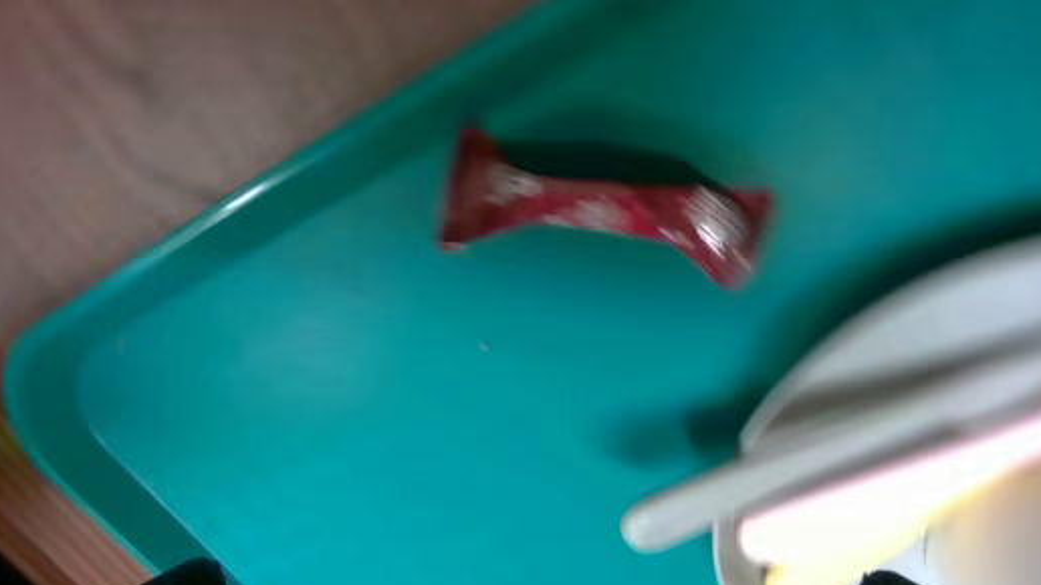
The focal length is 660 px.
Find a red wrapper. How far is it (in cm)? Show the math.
Position in the image: (699, 218)
Endpoints: (450, 187), (756, 252)
Apparent size = √((756 − 450)² + (252 − 187)²) = 313 px
Physical size ≈ 8.2 cm
Distance from the camera = focal length × physical size / apparent size = 660 × 8.2 / 313 = 17.3 cm
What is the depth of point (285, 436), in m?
0.24
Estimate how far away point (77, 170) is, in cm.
19.7
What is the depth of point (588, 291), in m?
0.20
